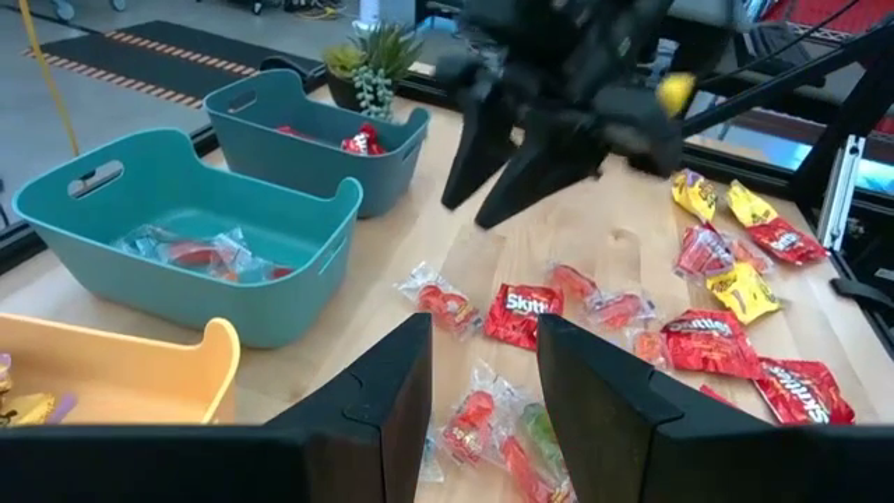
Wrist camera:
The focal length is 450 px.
Sliding the red packet at pixel 799,390 over to the yellow packet at pixel 741,288 would move it in the image in this vertical direction: up.
In the camera's frame, moving the red packet at pixel 799,390 to where the smooth teal plastic bin at pixel 169,193 is takes 52 cm to the left, 16 cm up and 5 cm forward.
To align with the gripper, the yellow packet at pixel 741,288 must be shifted in the image frame to the left.
